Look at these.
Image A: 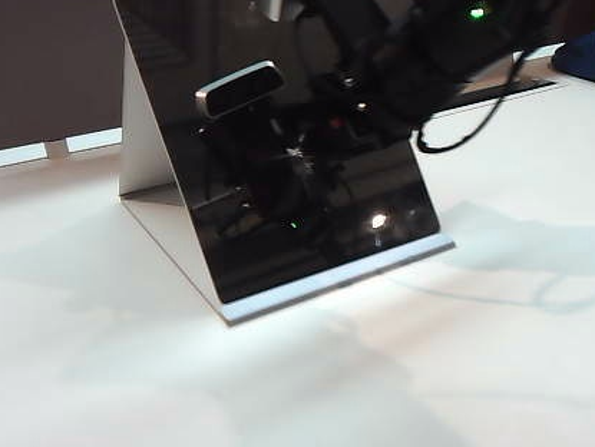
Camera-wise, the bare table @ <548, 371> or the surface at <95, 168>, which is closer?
The bare table @ <548, 371>

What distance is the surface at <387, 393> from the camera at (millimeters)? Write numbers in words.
Three hundred fifty-six millimetres

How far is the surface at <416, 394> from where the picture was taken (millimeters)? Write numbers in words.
Three hundred fifty-two millimetres

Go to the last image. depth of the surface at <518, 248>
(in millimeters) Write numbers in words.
Four hundred ninety-five millimetres

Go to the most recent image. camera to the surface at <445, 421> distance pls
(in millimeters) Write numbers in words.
Three hundred thirty-one millimetres

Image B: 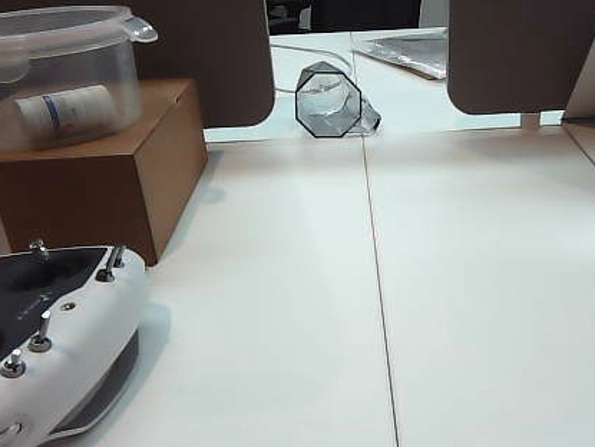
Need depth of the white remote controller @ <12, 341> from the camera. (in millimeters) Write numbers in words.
Three hundred thirty-five millimetres

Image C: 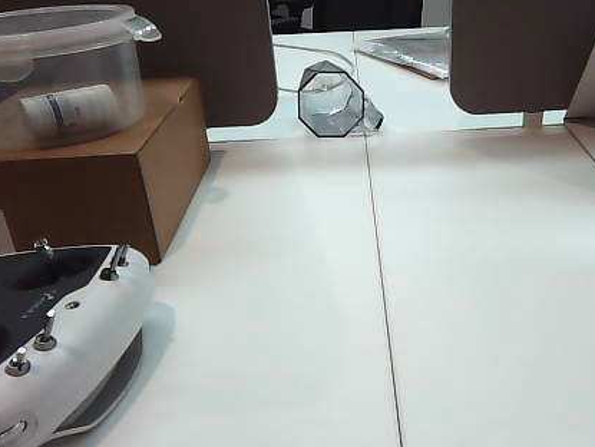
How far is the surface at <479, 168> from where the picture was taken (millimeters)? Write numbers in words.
Six hundred thirty-nine millimetres

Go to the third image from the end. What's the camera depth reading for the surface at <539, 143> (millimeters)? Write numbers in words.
Seven hundred seven millimetres

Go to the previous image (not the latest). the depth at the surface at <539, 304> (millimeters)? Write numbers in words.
Four hundred fourteen millimetres

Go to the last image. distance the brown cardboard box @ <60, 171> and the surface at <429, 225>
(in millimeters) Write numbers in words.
Two hundred eighty-two millimetres

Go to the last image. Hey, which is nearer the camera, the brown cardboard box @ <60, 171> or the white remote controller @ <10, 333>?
The white remote controller

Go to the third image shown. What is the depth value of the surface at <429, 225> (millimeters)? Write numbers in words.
Five hundred thirty-five millimetres

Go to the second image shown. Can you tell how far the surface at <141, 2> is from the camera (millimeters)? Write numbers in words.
Six hundred eighty-three millimetres

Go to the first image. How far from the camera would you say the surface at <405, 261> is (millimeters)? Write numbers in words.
Four hundred eighty-nine millimetres

